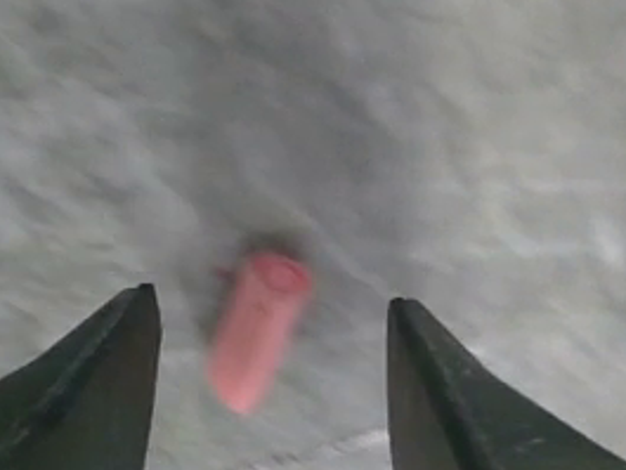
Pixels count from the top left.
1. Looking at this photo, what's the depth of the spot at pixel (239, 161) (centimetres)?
about 15.5 centimetres
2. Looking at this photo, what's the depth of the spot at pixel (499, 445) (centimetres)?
about 8.6 centimetres
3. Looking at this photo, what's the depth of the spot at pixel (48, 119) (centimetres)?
about 14.5 centimetres
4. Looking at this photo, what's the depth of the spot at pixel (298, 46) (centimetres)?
about 14.1 centimetres
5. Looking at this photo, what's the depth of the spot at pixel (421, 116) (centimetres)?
about 15.2 centimetres
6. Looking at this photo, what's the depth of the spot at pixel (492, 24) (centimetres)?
about 14.2 centimetres
